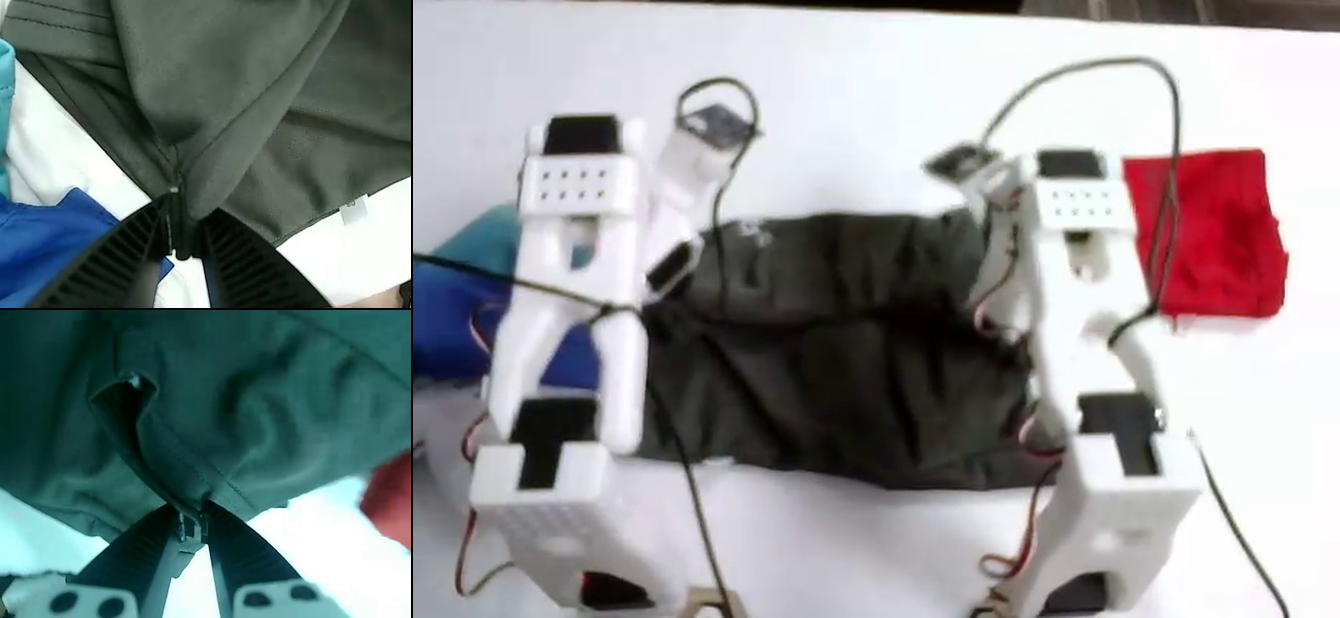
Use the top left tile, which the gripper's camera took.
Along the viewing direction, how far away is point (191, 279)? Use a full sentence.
The estimated depth of point (191, 279) from the camera is 22.7 cm.

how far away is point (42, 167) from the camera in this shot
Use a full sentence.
Along the camera's viewing axis, point (42, 167) is 18.3 cm out.

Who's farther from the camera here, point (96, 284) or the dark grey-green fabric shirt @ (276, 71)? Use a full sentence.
Measured from the camera, the farther of point (96, 284) and the dark grey-green fabric shirt @ (276, 71) is the dark grey-green fabric shirt @ (276, 71).

